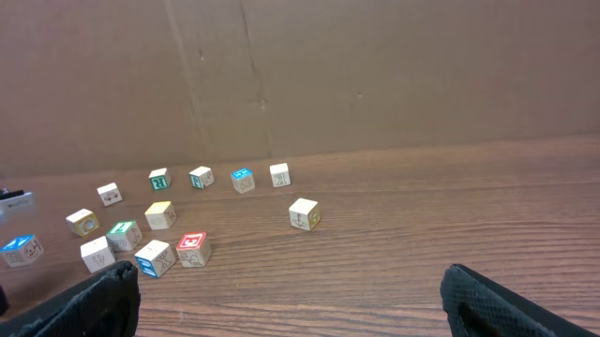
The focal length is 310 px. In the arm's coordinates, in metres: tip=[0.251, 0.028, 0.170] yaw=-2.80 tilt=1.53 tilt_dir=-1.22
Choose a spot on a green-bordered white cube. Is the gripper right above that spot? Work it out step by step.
Green-bordered white cube: pixel (124, 235)
Going straight down, the gripper lands: below the image
Offset right in the image ≈ -0.267 m
Offset up in the image ≈ 0.261 m
Image right, in the arm's axes = (cos(yaw), sin(yaw)) = (cos(-2.80), sin(-2.80)) = (-0.942, -0.335)
Image up, in the arm's axes = (-sin(yaw), cos(yaw)) = (0.335, -0.942)
Move = offset right × image right + offset up × image up = -0.267 × (-0.942, -0.335) + 0.261 × (0.335, -0.942) = (0.339, -0.156) m
New position = tip + move = (0.251, 0.028) + (0.339, -0.156) = (0.590, -0.128) m
Length of the move = √(0.339² + (-0.156)²) = 0.373 m
Lined up (within 0.02 m)? 0.373 ≥ 0.02, so no
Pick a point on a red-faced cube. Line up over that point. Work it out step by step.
Red-faced cube: pixel (194, 244)
Going straight down, the gripper lands: below the image
Offset right in the image ≈ -0.151 m
Offset up in the image ≈ 0.217 m
Image right, in the arm's axes = (cos(yaw), sin(yaw)) = (cos(-2.80), sin(-2.80)) = (-0.942, -0.335)
Image up, in the arm's axes = (-sin(yaw), cos(yaw)) = (0.335, -0.942)
Move = offset right × image right + offset up × image up = -0.151 × (-0.942, -0.335) + 0.217 × (0.335, -0.942) = (0.215, -0.154) m
New position = tip + move = (0.251, 0.028) + (0.215, -0.154) = (0.466, -0.126) m
Length of the move = √(0.215² + (-0.154)²) = 0.264 m
Lined up to begin with (within 0.02 m)? 0.264 ≥ 0.02, so no
